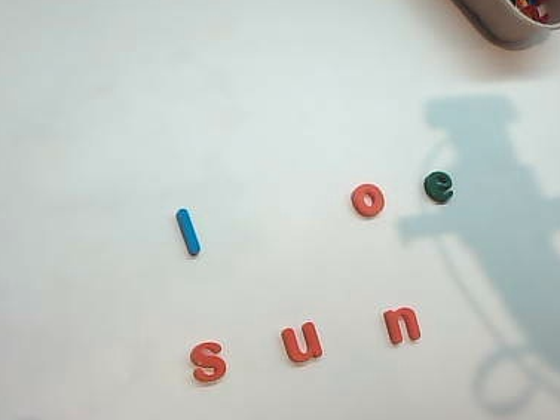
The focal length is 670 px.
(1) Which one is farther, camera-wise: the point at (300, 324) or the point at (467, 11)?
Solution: The point at (467, 11) is further away.
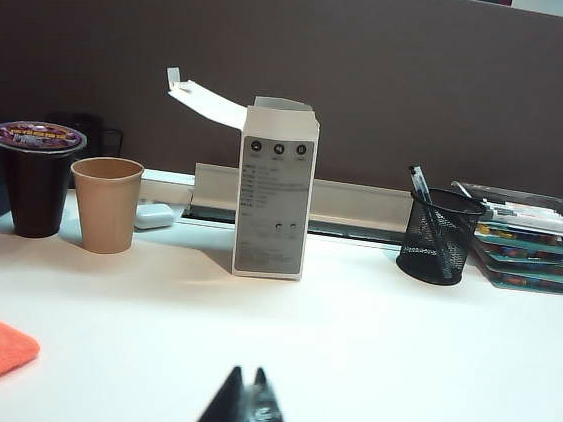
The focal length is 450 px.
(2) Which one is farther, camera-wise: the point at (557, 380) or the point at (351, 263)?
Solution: The point at (351, 263) is further away.
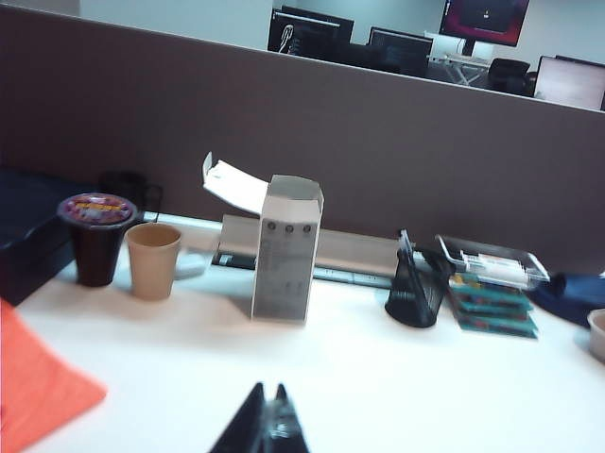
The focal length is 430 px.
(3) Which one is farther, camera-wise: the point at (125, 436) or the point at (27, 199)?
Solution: The point at (27, 199) is further away.
